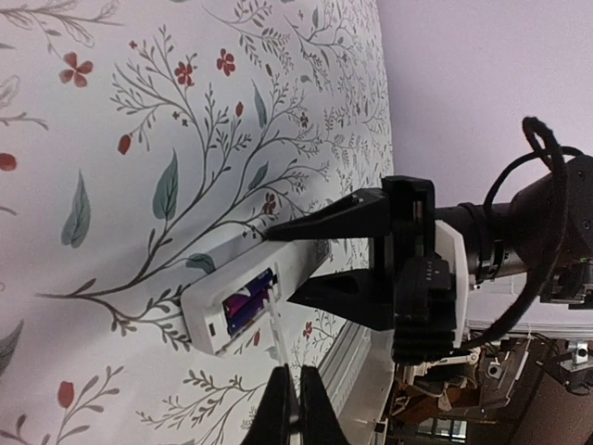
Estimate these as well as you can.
Give the depth of the spot at pixel (276,396) relative to the camera. Roughly is fine.
7 centimetres
Depth reading at the spot at pixel (357,128)? Roughly is fine.
40 centimetres
Any idea how far the spot at pixel (180,379) is from the spot at pixel (94,69)? Roughly is fine.
15 centimetres
What distance separates the spot at pixel (214,62) from the camera? Roughly is fine.
16 centimetres
What's the as-the-crow-flies distance from the spot at pixel (357,128) to the spot at pixel (92,202)? Roughly is fine.
35 centimetres
Is the spot at pixel (180,379) nearer to the camera than the spot at pixel (92,202), or the other way round?
The spot at pixel (92,202)
